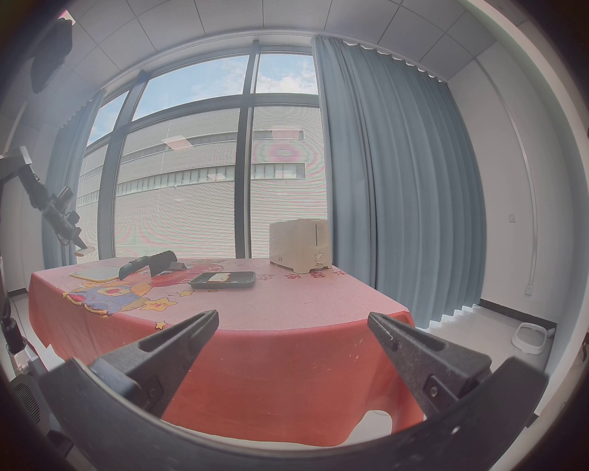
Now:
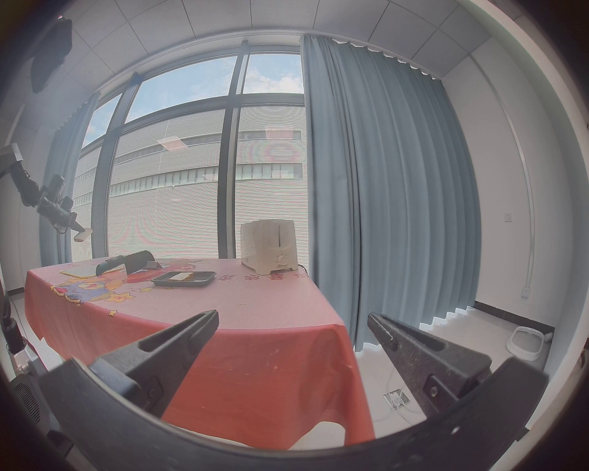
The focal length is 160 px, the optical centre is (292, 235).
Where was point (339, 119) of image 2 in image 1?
[355, 122]
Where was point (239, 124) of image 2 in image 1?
[251, 124]
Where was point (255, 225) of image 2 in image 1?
[291, 224]
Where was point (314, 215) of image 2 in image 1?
[333, 216]
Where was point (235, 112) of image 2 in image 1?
[250, 111]
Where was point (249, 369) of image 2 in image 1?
[331, 364]
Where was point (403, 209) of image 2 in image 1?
[415, 210]
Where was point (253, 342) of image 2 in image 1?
[340, 336]
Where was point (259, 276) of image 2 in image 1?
[300, 275]
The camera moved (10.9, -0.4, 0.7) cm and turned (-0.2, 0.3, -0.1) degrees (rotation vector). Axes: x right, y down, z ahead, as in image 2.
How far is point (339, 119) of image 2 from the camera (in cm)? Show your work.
In image 1: (355, 122)
Lens distortion: too large to triangulate
Depth ≈ 85.8 cm
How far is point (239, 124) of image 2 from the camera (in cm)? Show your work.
In image 1: (251, 124)
Lens distortion: too large to triangulate
Depth ≈ 105.3 cm
